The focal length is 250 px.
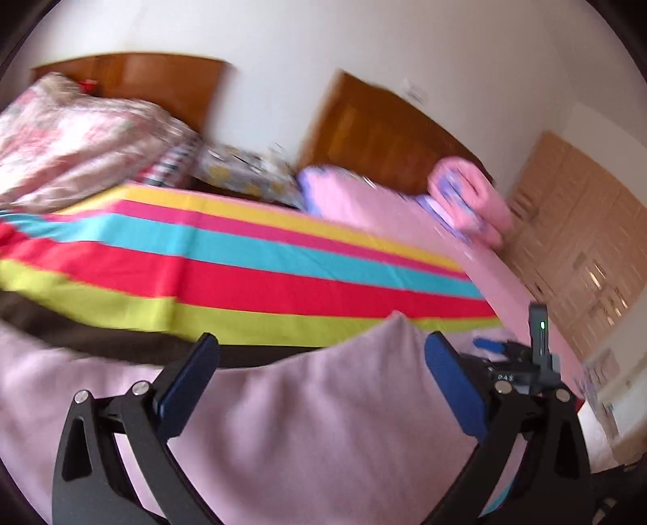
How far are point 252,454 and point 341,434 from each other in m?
0.075

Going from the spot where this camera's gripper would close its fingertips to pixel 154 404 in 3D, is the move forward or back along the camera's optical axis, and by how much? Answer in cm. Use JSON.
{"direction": "back", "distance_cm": 7.3}

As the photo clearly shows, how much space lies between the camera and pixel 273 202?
115.8 cm

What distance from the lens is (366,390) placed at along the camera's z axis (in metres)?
0.211

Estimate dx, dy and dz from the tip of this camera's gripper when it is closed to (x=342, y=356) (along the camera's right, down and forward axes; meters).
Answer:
(0.020, 0.053, 0.099)

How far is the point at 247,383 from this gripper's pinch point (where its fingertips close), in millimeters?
91

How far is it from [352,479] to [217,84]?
5.113ft

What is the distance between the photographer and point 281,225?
1.343 ft

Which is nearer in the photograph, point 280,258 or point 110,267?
point 110,267

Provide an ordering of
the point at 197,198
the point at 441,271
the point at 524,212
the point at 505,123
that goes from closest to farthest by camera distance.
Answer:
the point at 197,198 → the point at 441,271 → the point at 505,123 → the point at 524,212

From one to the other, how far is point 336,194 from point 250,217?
0.738 m

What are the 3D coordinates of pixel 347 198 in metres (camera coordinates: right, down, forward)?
(0.106, -0.281, 1.029)

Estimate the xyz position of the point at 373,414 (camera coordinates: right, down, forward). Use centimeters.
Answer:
(4.7, 13.4, 19.4)

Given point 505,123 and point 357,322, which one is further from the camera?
point 505,123

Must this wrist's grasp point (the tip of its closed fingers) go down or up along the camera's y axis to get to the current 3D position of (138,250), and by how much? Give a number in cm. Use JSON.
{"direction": "up", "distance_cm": 5.3}

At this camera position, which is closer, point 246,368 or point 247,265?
point 246,368

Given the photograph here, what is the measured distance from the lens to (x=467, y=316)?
0.451m

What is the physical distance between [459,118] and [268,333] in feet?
6.837

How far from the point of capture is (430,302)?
0.428 metres

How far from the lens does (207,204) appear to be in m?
0.368

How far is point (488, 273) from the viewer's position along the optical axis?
44.76 inches

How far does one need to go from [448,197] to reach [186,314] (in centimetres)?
162.7

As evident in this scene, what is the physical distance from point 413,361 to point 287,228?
0.282 metres

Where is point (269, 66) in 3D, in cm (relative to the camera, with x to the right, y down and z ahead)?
(-28.7, -108.5, 102.1)

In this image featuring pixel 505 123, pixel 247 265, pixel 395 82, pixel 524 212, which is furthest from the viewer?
pixel 524 212

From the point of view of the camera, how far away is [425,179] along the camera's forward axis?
5.211 feet

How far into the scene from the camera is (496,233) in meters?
1.450
